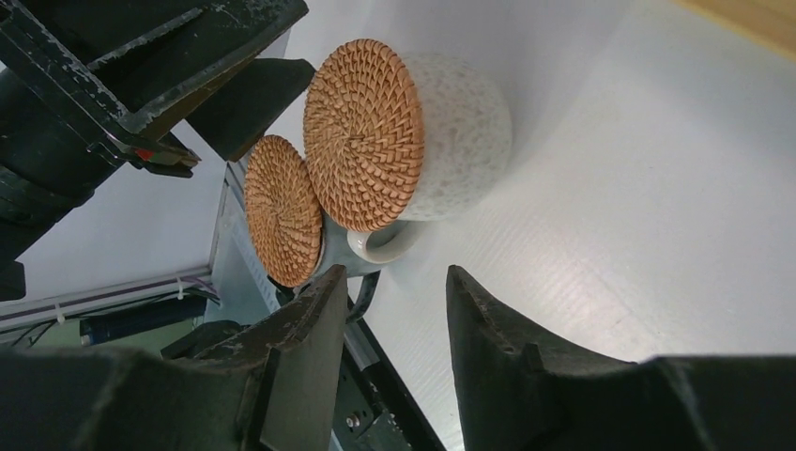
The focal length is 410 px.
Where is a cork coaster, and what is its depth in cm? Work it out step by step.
Location: (363, 117)
Opposite edges: (352, 41), (375, 229)
Size in pixels = sqrt((375 - 352)^2 + (229 - 41)^2) = 189 px
True size ≈ 9.4 cm
Depth = focal length * true size / size in pixels = 410 * 9.4 / 189 = 20.4 cm
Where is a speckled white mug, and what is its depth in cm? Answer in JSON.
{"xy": [463, 102], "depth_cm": 19.5}
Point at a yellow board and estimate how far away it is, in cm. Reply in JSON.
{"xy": [770, 27], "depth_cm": 15.4}
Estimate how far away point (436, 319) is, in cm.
31.6
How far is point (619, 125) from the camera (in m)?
0.199
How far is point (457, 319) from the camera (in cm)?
11.9
